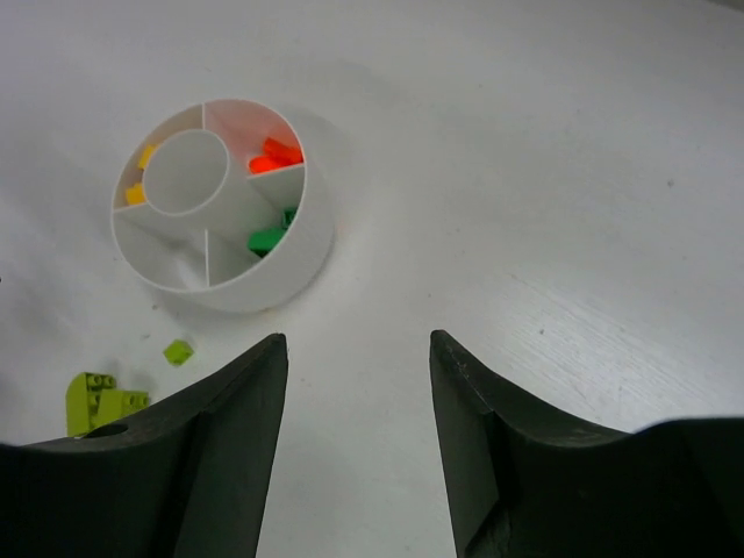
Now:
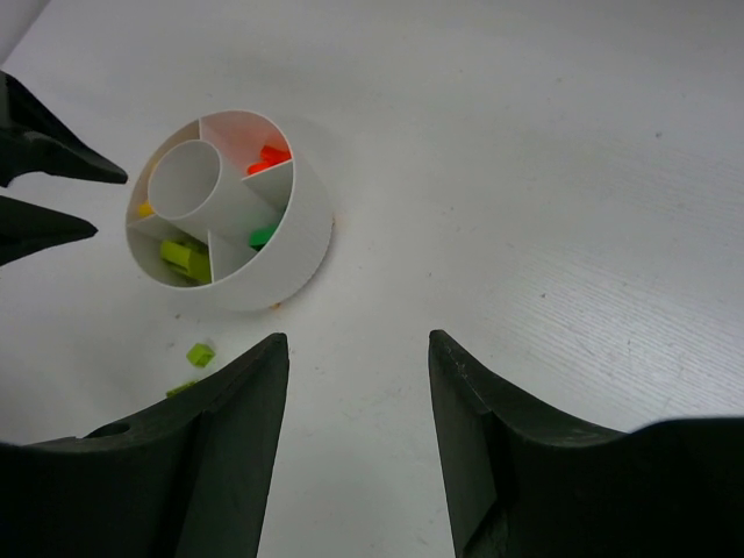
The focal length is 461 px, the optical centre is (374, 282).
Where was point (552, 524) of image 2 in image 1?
on the gripper
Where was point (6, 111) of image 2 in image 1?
moved
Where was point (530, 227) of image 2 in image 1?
[535, 260]
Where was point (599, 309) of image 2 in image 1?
[595, 352]
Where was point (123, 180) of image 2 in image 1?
moved
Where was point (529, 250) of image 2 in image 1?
[532, 284]
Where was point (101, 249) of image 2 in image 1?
[76, 223]
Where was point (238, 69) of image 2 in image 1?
[244, 48]
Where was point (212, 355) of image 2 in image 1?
[191, 353]
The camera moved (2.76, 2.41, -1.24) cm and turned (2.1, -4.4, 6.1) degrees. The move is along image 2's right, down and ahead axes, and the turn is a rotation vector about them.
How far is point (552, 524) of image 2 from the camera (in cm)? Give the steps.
In image 1: it moves with the camera, so can't triangulate
Depth by eye ≈ 5.4 cm
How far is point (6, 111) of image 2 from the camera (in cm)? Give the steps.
In image 1: it moved, so can't triangulate
Depth by eye ≈ 23.2 cm
